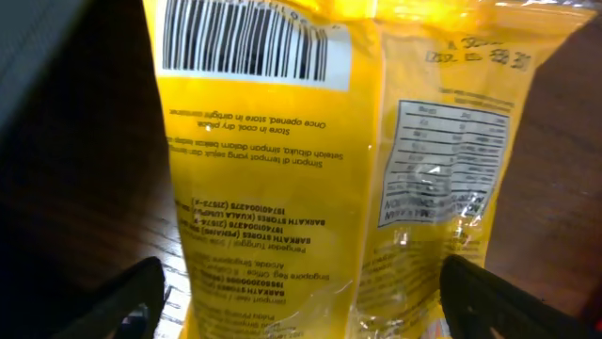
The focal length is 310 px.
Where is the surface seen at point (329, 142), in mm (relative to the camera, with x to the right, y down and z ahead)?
(7, -5, 65)

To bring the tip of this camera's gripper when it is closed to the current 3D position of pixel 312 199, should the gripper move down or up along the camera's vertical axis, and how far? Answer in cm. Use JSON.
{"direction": "up", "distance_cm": 2.8}

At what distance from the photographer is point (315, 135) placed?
0.06 m

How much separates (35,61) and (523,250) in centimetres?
15.0

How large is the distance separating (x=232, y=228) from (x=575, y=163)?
4.31 inches

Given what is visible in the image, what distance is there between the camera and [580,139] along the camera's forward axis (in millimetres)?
96

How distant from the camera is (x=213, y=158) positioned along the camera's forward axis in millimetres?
64

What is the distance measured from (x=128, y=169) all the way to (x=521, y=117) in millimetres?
130

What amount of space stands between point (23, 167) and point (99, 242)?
3.6cm

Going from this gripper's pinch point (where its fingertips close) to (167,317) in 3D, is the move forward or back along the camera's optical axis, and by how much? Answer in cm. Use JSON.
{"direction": "forward", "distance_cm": 2.0}

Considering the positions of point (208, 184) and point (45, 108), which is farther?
point (45, 108)

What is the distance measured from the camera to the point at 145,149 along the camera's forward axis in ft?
0.34

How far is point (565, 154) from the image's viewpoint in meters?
0.10

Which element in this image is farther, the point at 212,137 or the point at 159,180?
the point at 159,180

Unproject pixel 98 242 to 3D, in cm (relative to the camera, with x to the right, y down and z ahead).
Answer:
(-7.3, 2.7, 11.0)

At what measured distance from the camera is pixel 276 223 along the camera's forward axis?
0.07 metres

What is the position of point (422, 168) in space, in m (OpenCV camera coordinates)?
(0.031, 0.000, 0.076)

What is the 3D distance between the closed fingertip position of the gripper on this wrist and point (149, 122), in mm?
70

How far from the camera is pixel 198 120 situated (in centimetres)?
6.3

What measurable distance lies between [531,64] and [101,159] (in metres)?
0.14

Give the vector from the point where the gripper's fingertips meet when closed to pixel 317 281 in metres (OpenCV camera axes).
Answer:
(0.005, -0.008, -0.021)

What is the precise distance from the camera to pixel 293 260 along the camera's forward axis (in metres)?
0.07

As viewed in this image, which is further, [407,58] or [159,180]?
[159,180]

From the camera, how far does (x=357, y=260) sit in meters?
0.07

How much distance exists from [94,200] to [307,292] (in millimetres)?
83
